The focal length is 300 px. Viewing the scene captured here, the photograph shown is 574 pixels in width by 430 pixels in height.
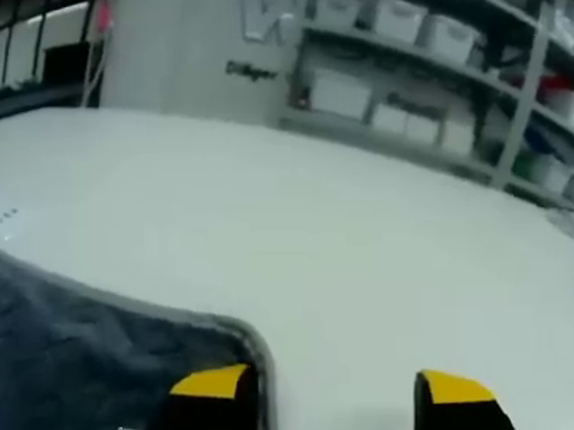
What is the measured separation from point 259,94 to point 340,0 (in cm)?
97.9

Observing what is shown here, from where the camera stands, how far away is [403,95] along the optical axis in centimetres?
213.0

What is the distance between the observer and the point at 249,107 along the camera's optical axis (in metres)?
2.317

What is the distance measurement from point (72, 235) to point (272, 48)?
2.324 metres

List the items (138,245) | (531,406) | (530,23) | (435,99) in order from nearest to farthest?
(531,406) → (138,245) → (530,23) → (435,99)

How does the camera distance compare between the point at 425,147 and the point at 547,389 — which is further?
the point at 425,147

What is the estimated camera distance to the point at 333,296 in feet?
0.631

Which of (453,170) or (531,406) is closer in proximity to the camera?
(531,406)

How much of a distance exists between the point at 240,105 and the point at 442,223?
2229mm

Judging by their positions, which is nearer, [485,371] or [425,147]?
[485,371]

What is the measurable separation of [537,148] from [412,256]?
2.906 m

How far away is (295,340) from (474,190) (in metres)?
0.631

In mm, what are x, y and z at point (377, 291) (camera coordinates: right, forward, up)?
(64, 205, -54)

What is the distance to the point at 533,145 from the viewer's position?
6.801 feet

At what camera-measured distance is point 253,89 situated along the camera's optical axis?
7.417ft

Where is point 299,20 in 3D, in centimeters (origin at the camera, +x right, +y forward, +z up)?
(3.8, 148.2, 110.6)

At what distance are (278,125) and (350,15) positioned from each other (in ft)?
3.407

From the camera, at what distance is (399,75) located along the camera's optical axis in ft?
6.804

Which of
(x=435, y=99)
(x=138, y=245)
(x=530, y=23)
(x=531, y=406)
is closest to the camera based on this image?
(x=531, y=406)

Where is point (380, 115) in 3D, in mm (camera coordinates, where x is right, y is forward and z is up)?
(601, 1877, 665)

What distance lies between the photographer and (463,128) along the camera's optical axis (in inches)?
72.17

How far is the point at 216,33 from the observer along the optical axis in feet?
6.858

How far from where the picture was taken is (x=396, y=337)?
16.4 centimetres
